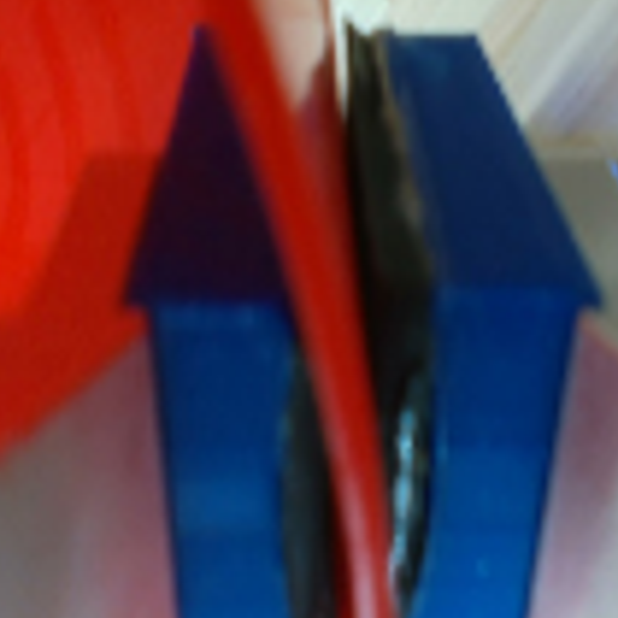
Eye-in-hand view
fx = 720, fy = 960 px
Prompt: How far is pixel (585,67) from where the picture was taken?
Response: That's 61.8 centimeters.

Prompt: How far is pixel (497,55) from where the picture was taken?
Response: That's 60.9 centimeters.

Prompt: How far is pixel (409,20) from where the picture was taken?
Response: That's 60.0 centimeters.

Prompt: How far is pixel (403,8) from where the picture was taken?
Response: That's 59.6 centimeters.

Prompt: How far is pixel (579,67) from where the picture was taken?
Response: That's 61.8 centimeters.

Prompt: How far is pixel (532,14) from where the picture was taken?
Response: That's 60.4 centimeters.

